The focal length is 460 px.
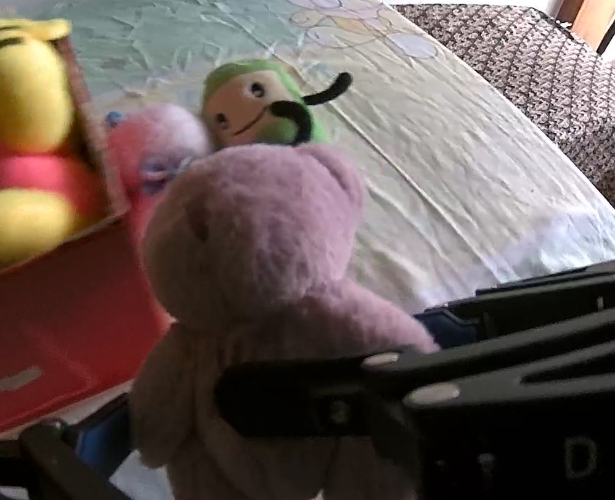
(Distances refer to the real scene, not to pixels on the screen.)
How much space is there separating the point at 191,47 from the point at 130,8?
14.6 cm

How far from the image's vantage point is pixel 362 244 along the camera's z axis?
1.052ft

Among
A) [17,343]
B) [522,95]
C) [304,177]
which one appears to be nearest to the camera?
[304,177]

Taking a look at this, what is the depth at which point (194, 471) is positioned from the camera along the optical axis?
11.8cm

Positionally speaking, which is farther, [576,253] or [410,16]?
[410,16]

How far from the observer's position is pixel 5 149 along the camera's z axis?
163 millimetres

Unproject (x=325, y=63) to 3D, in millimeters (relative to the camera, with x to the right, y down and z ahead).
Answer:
(21, -195, 453)

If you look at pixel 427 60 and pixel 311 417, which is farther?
pixel 427 60

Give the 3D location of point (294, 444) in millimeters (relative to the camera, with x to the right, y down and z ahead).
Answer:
(-3, 49, 110)

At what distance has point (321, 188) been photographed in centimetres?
12.5

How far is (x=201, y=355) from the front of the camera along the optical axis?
12.2 centimetres

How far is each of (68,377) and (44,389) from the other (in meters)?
0.016

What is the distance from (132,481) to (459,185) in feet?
1.068

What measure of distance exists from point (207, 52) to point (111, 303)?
0.354m

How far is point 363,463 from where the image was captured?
0.348 ft

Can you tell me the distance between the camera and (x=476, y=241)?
33.7 cm

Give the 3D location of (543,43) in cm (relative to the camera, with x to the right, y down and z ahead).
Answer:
(54.7, -48.6, 88.9)

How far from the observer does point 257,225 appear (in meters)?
0.111

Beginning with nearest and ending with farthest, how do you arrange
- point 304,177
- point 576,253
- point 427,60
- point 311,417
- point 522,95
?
point 311,417 < point 304,177 < point 576,253 < point 427,60 < point 522,95

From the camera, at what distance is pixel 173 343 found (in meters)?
0.127

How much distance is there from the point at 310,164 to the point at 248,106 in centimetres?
18.3

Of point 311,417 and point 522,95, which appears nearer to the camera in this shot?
point 311,417

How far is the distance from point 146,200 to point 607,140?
0.910 metres
